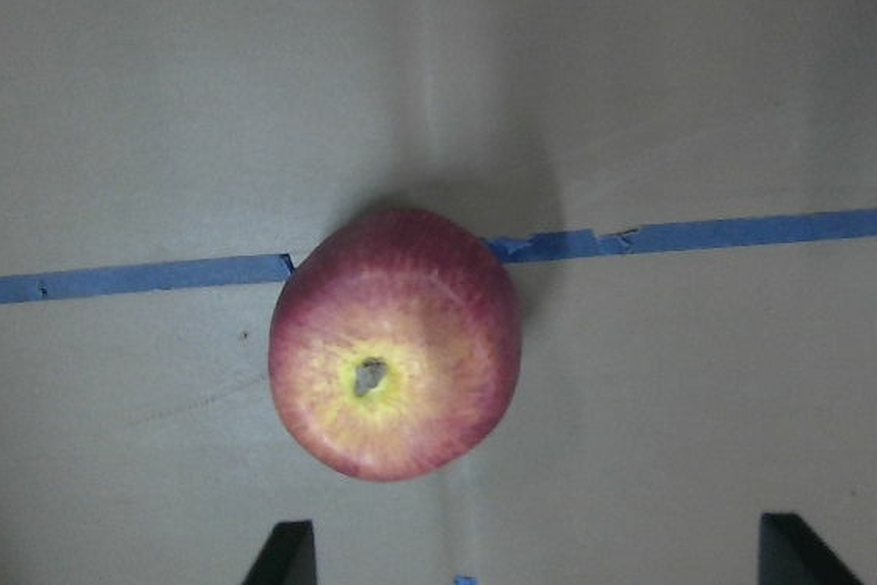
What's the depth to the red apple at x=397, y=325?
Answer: Depth: 0.188 m.
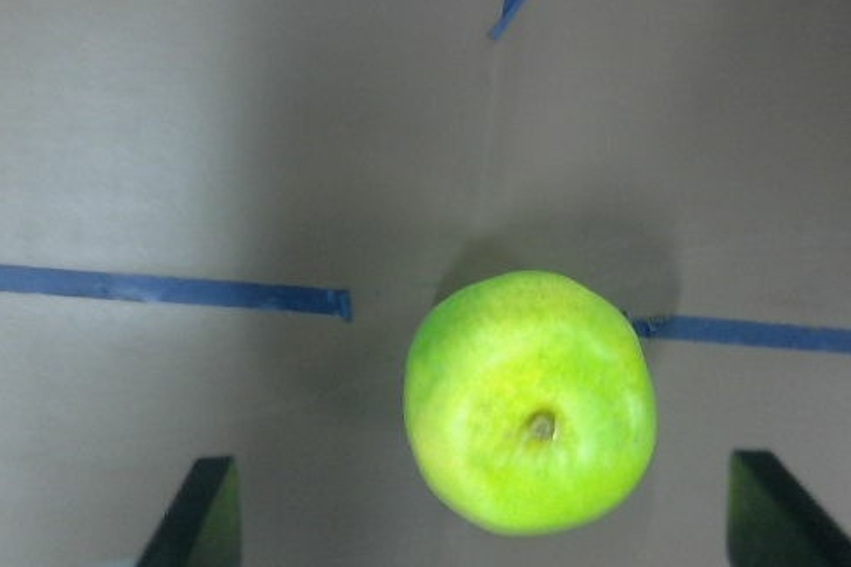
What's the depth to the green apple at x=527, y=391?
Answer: Depth: 0.234 m.
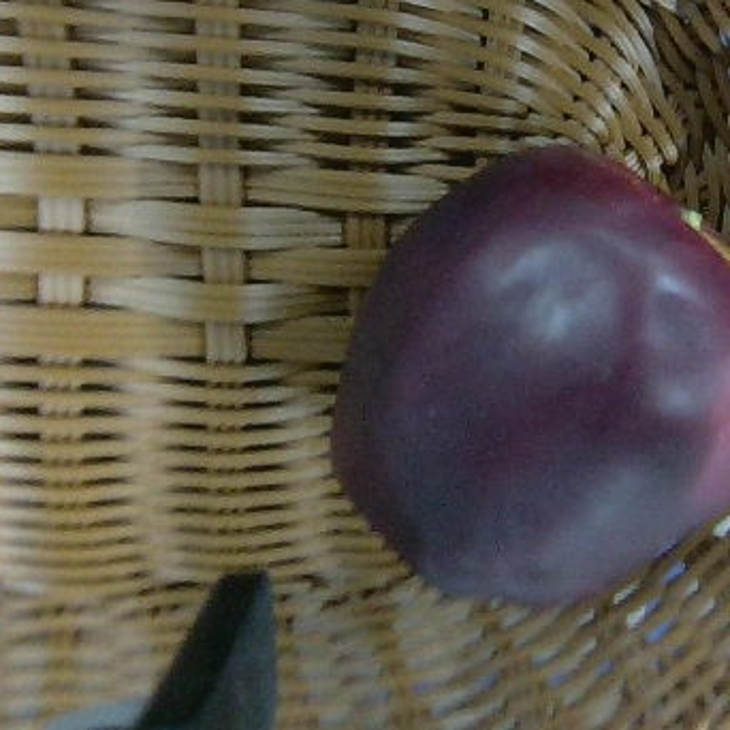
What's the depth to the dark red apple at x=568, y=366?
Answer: Depth: 0.180 m.
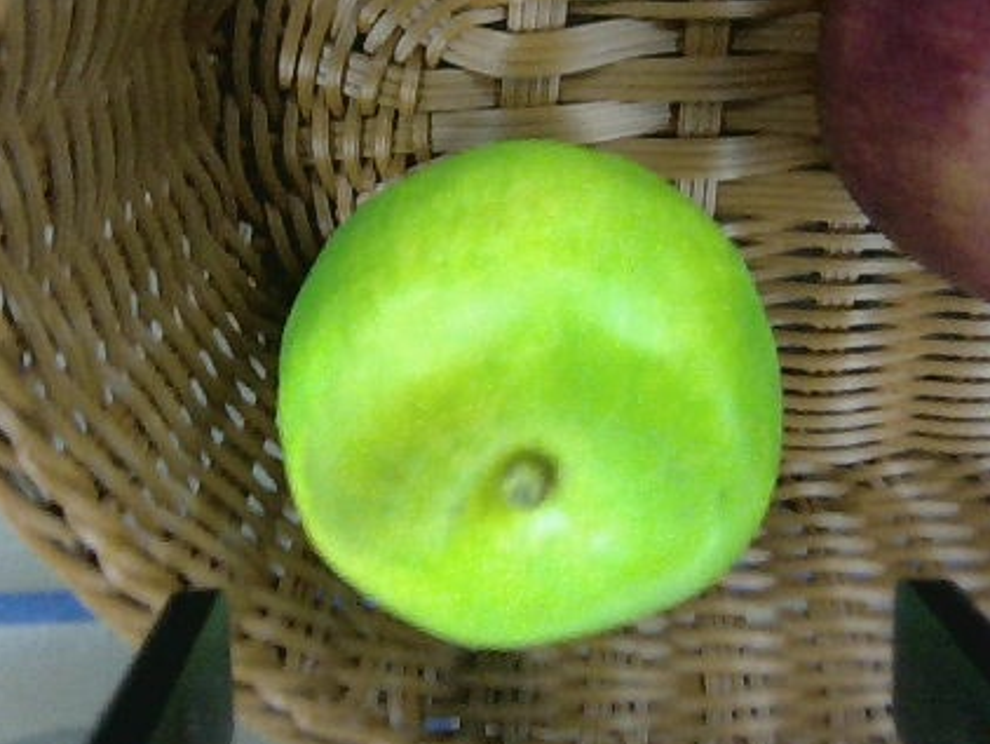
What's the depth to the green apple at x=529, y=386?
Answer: Depth: 0.148 m.
